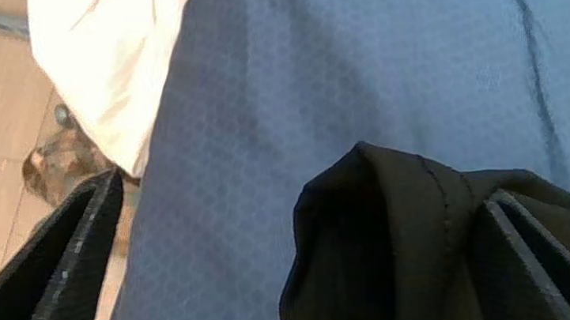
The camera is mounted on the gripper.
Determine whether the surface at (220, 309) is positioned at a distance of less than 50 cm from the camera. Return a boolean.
True
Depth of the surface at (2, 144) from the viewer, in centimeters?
92.3
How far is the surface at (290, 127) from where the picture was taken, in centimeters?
26.0
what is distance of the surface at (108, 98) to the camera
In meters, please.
0.598
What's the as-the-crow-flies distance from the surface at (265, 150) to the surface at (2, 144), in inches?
33.2
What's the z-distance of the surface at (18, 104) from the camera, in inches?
38.1
